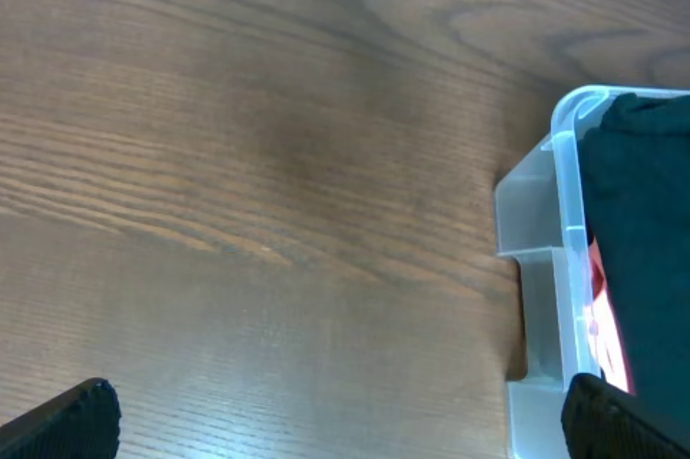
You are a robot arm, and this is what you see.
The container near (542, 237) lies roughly 10.0 in from the fingertips.
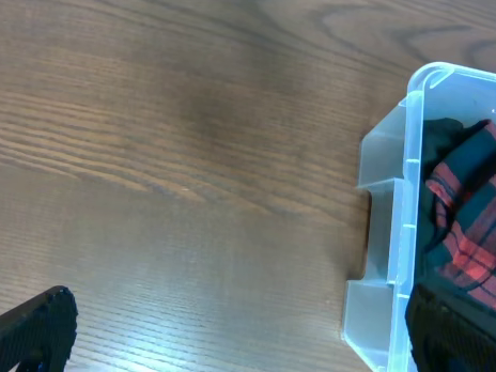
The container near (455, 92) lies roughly 12.1 in from the fingertips.
